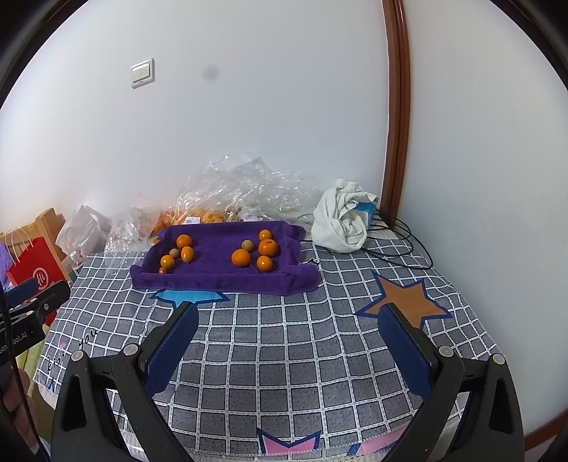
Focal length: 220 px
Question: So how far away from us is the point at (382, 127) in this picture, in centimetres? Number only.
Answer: 59.7

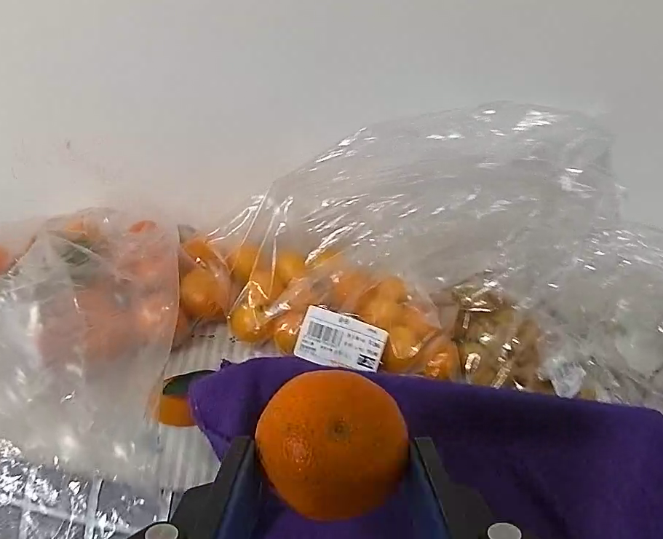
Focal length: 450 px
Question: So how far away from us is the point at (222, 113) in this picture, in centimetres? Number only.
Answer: 31.1

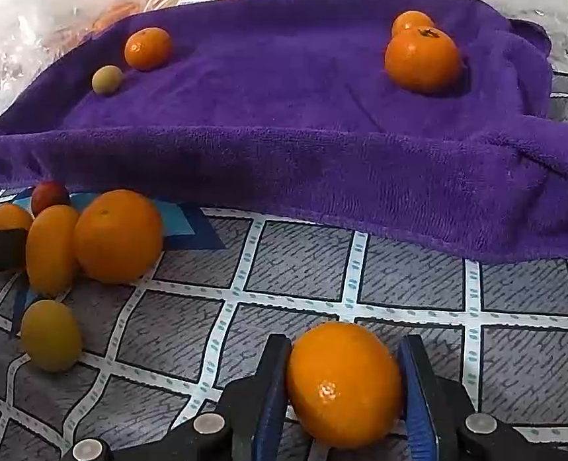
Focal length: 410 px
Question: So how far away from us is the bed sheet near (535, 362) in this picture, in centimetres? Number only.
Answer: 10.4

